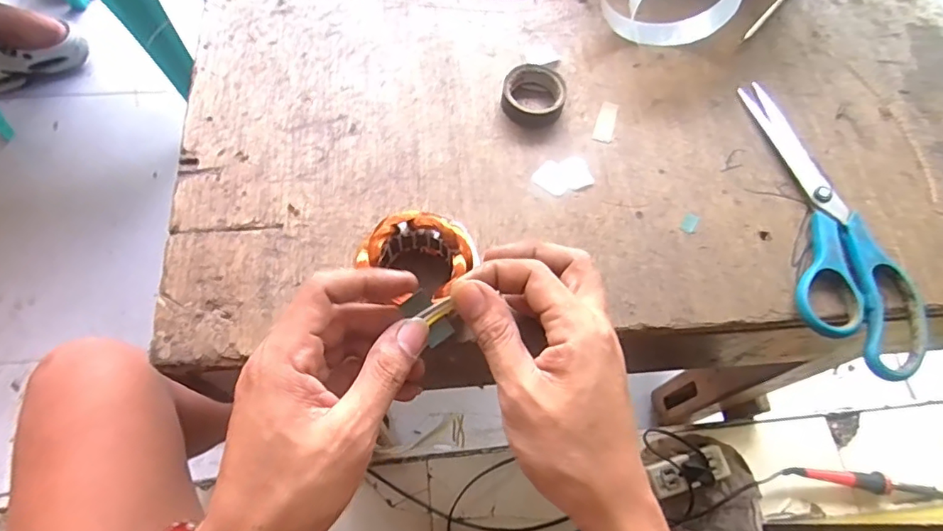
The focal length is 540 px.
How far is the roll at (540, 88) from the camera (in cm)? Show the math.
Opposite edges: (501, 96), (566, 96)
Physical size parallel to the image plane ≈ 4.9 cm
Apparent size = 566 - 501 = 65 px
Depth = focal length · physical size / apparent size = 540 · 4.9 / 65 = 40.7 cm
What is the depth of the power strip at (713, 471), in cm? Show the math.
Opposite edges: (651, 484), (726, 459)
Physical size parallel to the image plane ≈ 11.1 cm
Apparent size = √((726 - 651)² + (484 - 459)²) = 79 px
Depth = focal length · physical size / apparent size = 540 · 11.1 / 79 = 75.9 cm
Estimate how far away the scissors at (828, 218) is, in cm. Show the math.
Opposite edges: (737, 94), (928, 341)
Physical size parallel to the image plane ≈ 21.8 cm
Apparent size = √((928 - 737)² + (341 - 94)²) = 312 px
Depth = focal length · physical size / apparent size = 540 · 21.8 / 312 = 37.7 cm
